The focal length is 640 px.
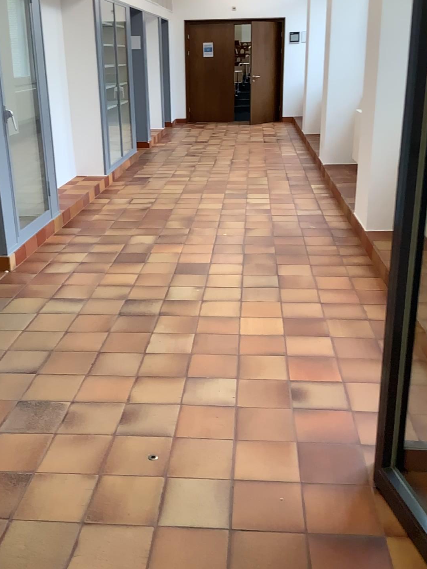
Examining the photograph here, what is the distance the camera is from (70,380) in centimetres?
307

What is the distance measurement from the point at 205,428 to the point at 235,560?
0.74 metres

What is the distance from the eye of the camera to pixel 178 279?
442 centimetres

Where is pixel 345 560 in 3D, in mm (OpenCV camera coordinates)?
(404, 844, 1999)

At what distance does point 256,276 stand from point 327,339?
106 cm

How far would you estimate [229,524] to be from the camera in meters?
2.15

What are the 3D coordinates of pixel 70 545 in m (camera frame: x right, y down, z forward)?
(-0.46, 0.83, 2.06)

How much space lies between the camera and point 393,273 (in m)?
2.08

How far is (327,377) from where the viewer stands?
3098mm

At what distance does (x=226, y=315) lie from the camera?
12.6 feet

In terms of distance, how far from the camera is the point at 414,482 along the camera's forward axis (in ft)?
7.78

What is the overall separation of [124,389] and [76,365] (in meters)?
0.36

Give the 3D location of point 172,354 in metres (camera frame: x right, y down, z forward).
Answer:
(-0.22, 0.36, 3.35)

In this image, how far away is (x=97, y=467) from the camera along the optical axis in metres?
2.44

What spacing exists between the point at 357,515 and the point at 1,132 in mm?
3498

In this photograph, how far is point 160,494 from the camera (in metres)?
2.29
